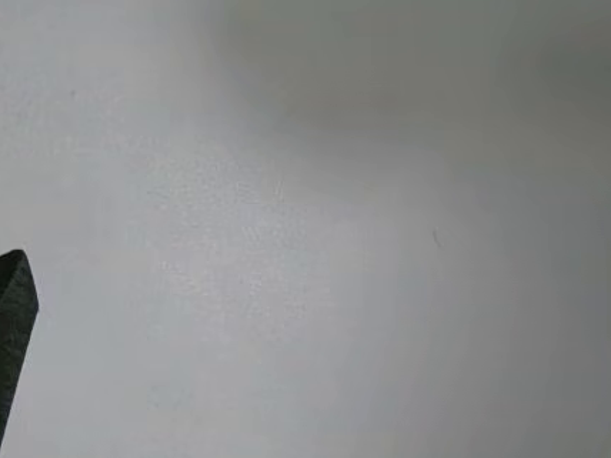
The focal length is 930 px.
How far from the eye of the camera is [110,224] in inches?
8.46

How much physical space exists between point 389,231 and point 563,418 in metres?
0.063

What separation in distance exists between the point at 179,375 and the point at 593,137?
110mm

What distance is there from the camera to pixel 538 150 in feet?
0.677

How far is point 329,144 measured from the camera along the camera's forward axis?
0.208 m

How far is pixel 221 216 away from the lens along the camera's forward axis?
21.3 cm

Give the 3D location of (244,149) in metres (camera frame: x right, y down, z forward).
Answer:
(-0.013, -0.017, 0.209)

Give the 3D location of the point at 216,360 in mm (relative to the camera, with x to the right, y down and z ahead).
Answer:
(-21, 32, 221)

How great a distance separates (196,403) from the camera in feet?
0.736

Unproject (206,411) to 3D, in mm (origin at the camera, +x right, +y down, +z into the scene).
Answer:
(-24, 45, 225)

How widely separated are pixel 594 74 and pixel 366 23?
0.164 feet

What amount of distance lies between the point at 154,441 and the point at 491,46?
0.122 meters

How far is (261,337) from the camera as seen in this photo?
0.220m

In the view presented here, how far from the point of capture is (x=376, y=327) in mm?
218

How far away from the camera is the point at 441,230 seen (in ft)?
0.694

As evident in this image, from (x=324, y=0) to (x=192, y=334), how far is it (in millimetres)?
81

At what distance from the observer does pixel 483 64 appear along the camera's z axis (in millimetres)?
203

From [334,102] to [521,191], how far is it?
0.046 m
